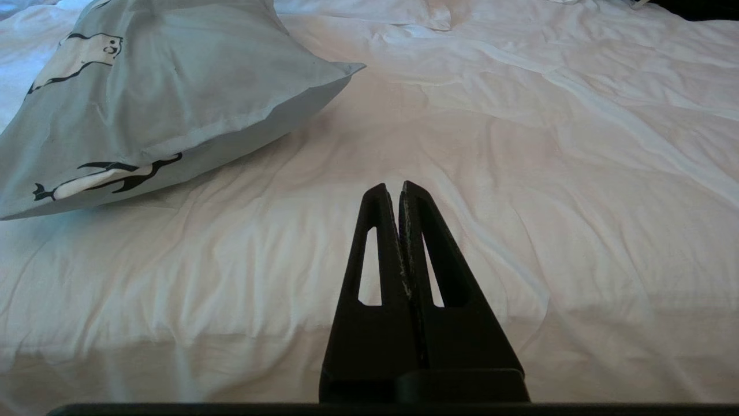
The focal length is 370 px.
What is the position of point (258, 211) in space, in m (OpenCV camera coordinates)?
(-0.119, 0.002, 0.394)

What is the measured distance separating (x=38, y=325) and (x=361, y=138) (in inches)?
15.16

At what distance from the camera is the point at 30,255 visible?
36.7 cm

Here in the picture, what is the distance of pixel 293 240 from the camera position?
0.368 metres

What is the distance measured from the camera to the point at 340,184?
0.421 m

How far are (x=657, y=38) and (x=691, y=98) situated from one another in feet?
0.861

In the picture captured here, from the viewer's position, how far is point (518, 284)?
0.345 m

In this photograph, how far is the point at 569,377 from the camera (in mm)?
373

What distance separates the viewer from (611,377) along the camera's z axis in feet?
1.221

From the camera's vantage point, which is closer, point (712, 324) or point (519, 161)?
point (712, 324)

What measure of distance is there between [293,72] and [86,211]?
272mm

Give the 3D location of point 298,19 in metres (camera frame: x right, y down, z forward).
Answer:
(-0.163, -0.425, 0.828)

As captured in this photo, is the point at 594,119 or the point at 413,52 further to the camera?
the point at 413,52

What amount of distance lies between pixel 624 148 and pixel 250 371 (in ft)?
1.653

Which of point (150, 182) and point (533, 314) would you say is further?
point (150, 182)

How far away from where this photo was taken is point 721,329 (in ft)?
1.135

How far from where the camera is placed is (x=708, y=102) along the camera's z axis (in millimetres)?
543
